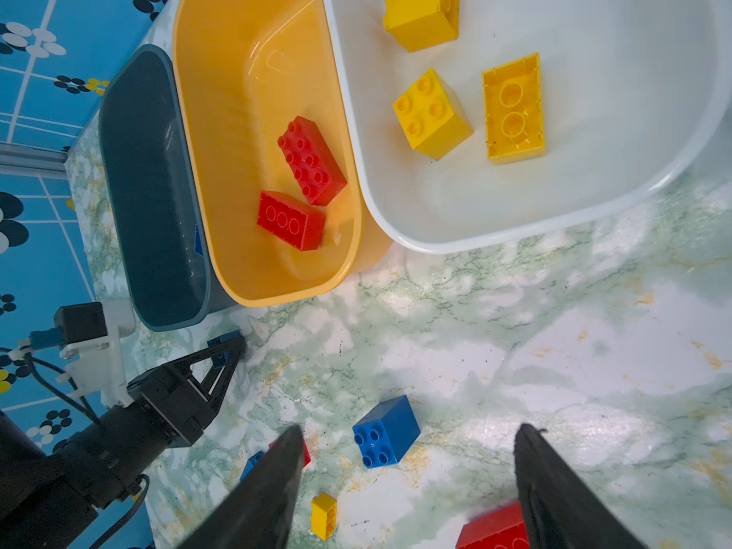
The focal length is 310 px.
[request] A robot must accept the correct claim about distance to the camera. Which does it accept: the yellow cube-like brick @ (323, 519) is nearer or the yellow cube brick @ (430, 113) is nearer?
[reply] the yellow cube brick is nearer
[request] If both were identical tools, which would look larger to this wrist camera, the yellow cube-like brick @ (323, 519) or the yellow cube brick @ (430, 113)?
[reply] the yellow cube brick
